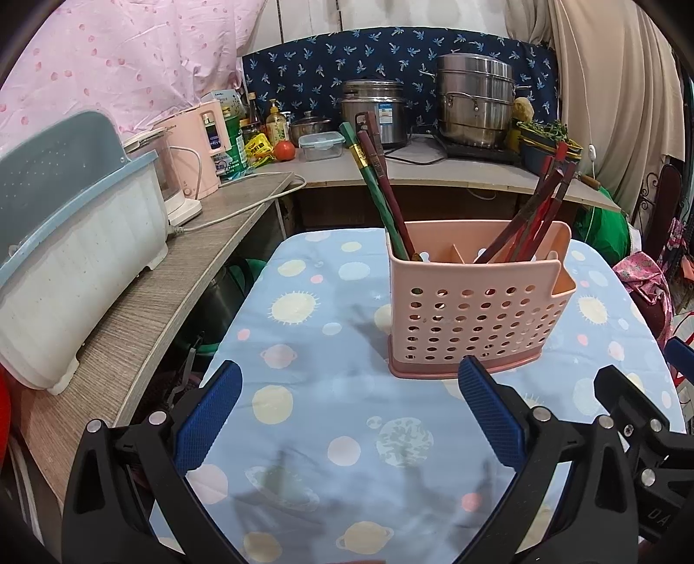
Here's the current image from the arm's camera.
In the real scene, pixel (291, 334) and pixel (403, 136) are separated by 83.7 centimetres, point to point.
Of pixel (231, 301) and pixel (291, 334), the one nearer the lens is pixel (291, 334).
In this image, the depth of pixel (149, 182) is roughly 30.0 centimetres.
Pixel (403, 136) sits 85.2 centimetres from the camera.
